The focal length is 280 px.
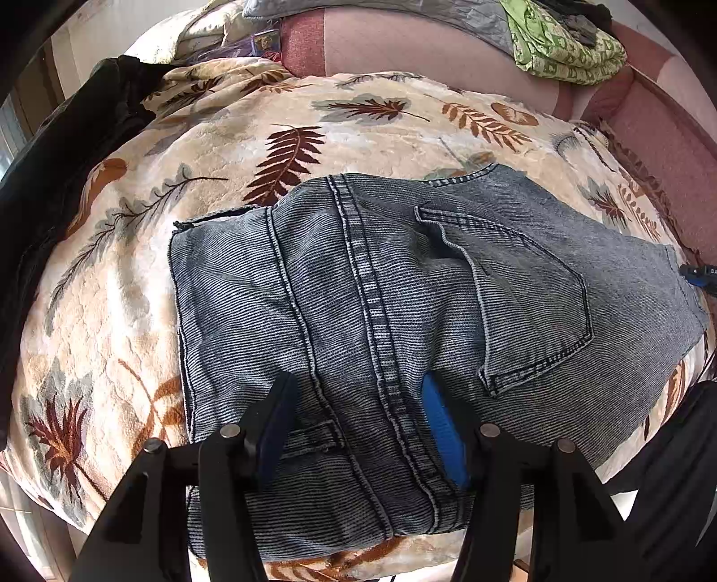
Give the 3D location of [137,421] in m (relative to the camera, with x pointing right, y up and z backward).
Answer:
(-0.123, -0.064, -0.107)

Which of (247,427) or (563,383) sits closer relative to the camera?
(247,427)

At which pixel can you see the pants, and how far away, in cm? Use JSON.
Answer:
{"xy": [404, 314], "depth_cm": 11.6}

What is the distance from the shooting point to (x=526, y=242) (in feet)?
0.523

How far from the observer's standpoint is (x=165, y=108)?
0.984 feet

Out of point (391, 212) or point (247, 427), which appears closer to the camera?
point (247, 427)

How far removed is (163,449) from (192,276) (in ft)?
0.314

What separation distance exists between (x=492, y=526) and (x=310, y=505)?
2.56 inches

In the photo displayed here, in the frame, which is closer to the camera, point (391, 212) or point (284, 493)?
point (284, 493)

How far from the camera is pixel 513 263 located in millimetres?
144

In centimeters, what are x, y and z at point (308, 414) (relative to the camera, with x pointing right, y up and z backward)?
(-1.9, -4.2, -10.2)

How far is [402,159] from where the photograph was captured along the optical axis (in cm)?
23.7

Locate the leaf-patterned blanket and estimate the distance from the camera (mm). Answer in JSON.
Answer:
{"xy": [135, 277], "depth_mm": 148}

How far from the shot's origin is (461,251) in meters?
0.138

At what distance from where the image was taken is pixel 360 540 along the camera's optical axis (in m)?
0.074

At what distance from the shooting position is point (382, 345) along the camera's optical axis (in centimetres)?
11.3

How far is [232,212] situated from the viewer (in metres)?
0.153

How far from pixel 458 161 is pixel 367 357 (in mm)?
245

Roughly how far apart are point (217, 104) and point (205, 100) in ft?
0.081
